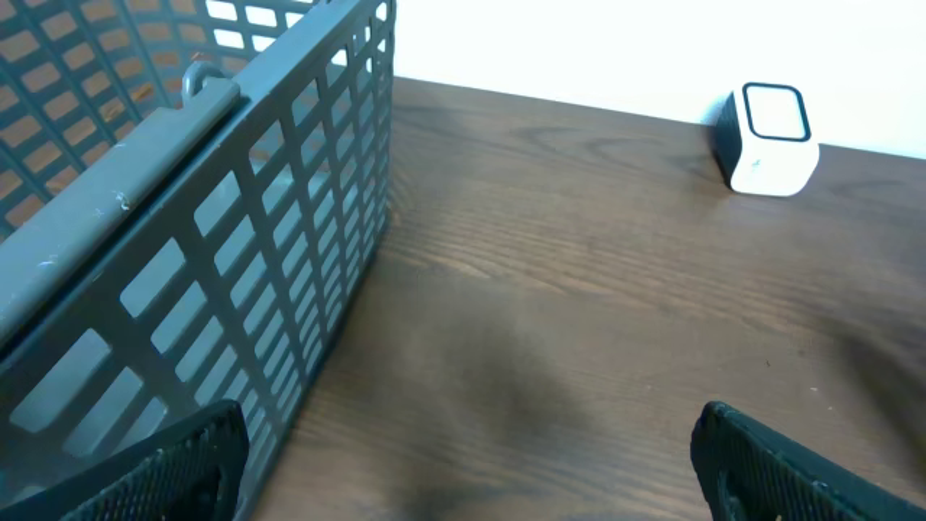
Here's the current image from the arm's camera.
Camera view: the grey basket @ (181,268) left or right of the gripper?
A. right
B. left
B
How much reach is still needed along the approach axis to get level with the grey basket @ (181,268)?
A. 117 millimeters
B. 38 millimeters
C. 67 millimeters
C
